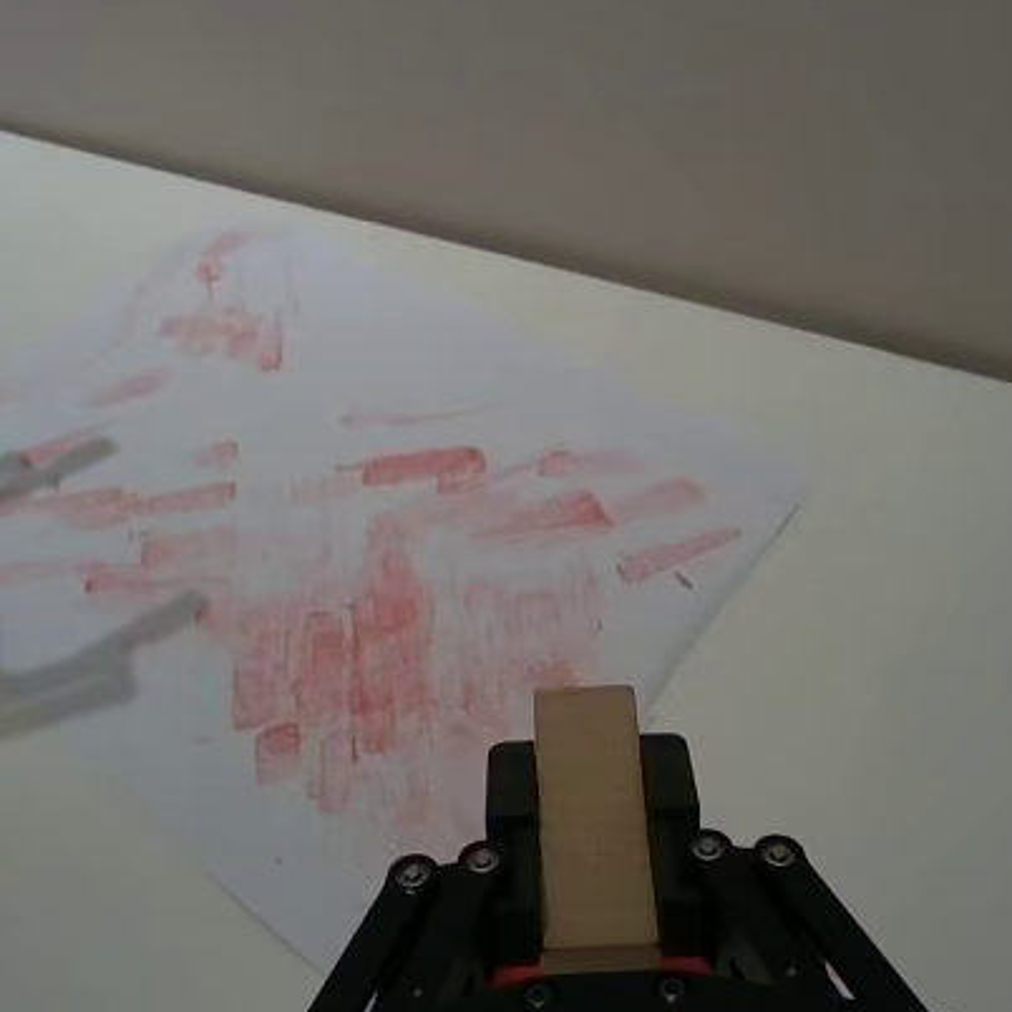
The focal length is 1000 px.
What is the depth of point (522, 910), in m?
0.141
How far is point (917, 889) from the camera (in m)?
0.242
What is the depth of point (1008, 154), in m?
0.301
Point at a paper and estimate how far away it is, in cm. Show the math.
Pixel: (421, 524)
Edge pixels: (93, 764), (478, 315)
Size in the image = √((478 - 93)² + (764 - 315)²) = 591 px
Physical size ≈ 20.9 cm
Depth = focal length × physical size / size in the image = 1000 × 20.9 / 591 = 35.4 cm
